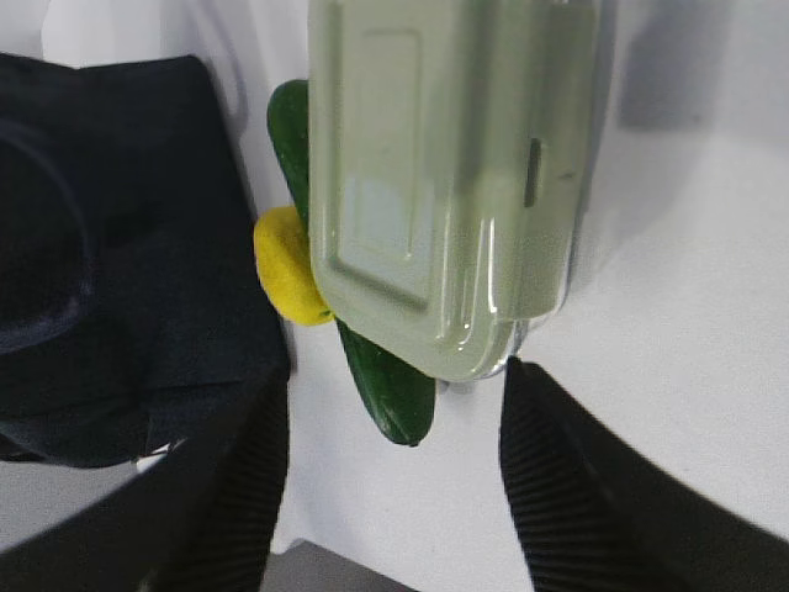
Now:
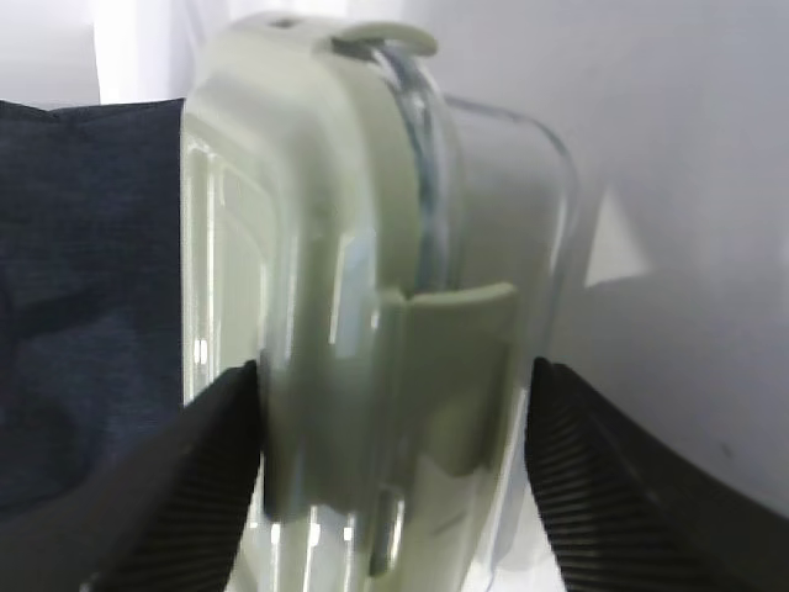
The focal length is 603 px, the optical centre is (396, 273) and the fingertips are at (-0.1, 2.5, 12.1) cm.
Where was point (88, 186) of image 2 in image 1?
[126, 121]
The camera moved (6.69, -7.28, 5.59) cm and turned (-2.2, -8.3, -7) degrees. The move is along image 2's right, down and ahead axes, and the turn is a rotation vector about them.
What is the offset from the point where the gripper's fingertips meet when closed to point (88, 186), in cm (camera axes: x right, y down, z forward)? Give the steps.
In image 1: (126, 121)
Lens distortion: small
Without the rotation = (126, 121) rotated by (2.2, 8.3, 7) degrees = (243, 79)
Parallax in x = 243 - 88 = 155 px
Pixels from centre = 243 - 396 = -153 px
Depth = (focal length * move right - pixels from centre * move ahead) / parallax = (603 * 6.69 - (-153) * 5.59) / 155 = (4034.07 - (-855.27)) / 155 = 4889.34 / 155 = 31.5 cm
Right of the camera = (x - centre x) * depth / focal length = (88 - 396) * 31.5 / 603 = -16.1 cm
Down from the camera = (y - centre y) * depth / focal length = (186 - 273) * 31.5 / 603 = -4.5 cm
Offset = (right, down, depth) - fingertips = (-16.1, -4.5, 31.5) - (-0.1, 2.5, 12.1) = (-16.0, -7.0, 19.4) cm
Would the fingertips close on that exact spot? no
